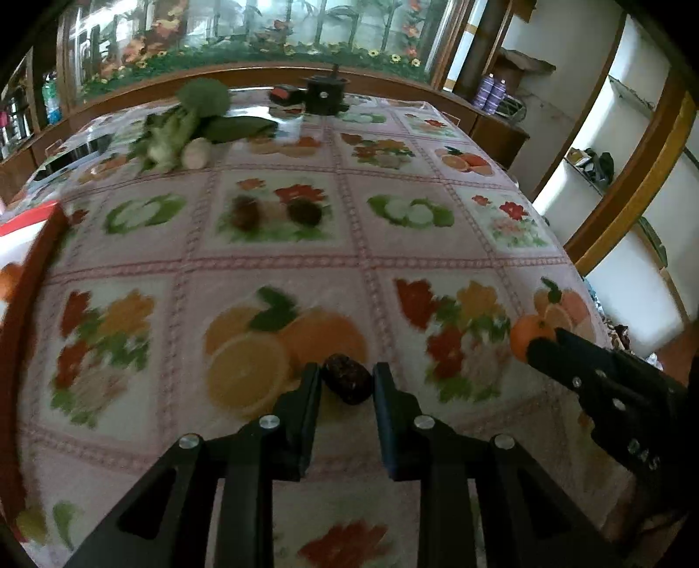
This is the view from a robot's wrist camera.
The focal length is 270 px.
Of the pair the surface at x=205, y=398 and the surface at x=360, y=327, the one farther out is the surface at x=360, y=327.
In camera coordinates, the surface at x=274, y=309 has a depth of 14.8 centimeters.
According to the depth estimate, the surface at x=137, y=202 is 17.3 centimeters from the camera.
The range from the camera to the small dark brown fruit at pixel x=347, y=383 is 11.2 centimeters.
